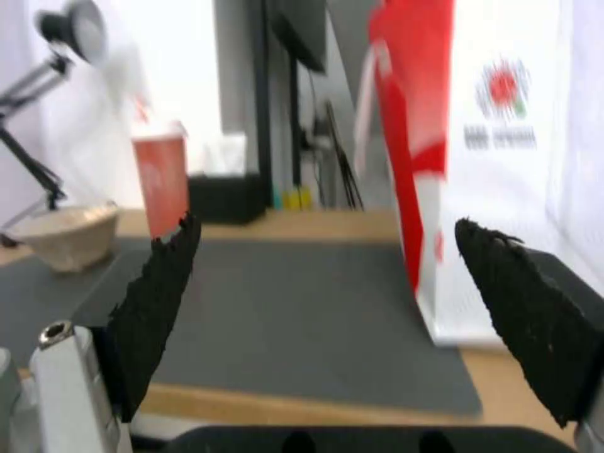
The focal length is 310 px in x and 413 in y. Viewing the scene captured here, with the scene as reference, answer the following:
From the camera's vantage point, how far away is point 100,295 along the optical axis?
77mm

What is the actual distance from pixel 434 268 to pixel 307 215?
0.557 meters

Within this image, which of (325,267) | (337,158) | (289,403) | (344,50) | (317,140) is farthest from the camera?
(337,158)

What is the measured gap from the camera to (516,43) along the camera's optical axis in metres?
0.274

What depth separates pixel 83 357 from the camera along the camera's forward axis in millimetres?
63

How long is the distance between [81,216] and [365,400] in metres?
0.652

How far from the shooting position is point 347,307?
40.6 centimetres

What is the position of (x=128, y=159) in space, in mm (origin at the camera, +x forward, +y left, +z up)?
(1034, 595, 169)

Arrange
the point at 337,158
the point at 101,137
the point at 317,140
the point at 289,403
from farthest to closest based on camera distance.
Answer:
the point at 337,158, the point at 317,140, the point at 101,137, the point at 289,403

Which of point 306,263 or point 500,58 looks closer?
point 500,58

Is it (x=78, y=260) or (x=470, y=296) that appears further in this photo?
(x=78, y=260)

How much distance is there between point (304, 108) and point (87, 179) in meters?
2.031

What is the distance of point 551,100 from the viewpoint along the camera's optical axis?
268mm

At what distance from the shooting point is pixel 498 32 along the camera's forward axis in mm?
278

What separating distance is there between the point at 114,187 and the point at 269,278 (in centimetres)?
84.6

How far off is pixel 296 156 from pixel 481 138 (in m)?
1.308

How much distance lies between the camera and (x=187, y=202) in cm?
51.8

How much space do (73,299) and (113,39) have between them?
2.634ft

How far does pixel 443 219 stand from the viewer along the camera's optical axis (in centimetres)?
30.4

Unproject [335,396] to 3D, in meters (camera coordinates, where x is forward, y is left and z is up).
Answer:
(0.274, -0.029, -0.115)

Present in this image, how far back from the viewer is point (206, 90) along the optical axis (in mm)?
939

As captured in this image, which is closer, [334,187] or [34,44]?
[34,44]

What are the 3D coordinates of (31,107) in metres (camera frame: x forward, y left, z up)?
(1.076, 0.963, 0.314)
